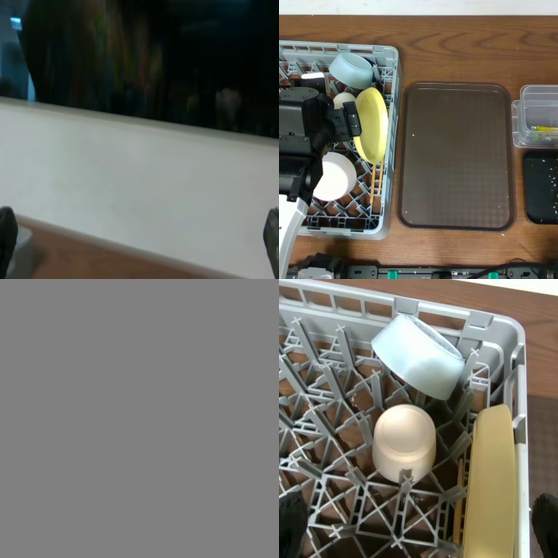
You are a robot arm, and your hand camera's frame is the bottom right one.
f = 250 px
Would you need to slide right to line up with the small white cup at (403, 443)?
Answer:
No
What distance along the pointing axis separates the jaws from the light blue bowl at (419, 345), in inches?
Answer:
Roughly 7.5 inches ahead of the tips.
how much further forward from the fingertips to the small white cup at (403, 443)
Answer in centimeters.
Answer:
Approx. 12.4 centimeters.
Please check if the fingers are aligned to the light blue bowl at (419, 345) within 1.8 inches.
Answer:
Yes
